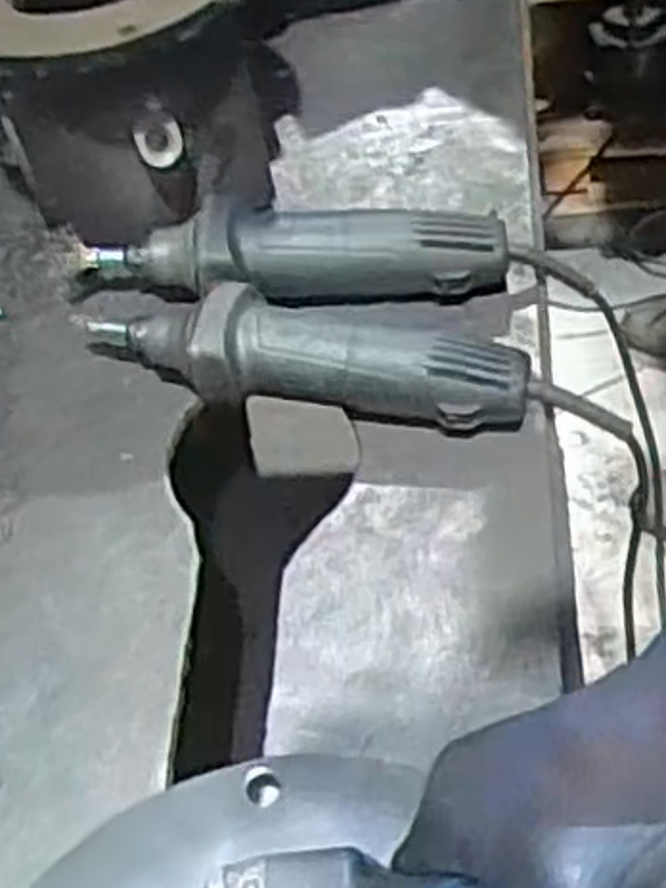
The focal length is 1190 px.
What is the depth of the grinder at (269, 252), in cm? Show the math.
Endpoints: (85, 249), (510, 262)
Physical span ≈ 27.6 cm
Apparent span = sqrt((510 - 85)^2 + (262 - 249)^2) = 425 px
Distance from the camera = focal length * physical span / apparent span = 1190 * 27.6 / 425 = 77.3 cm
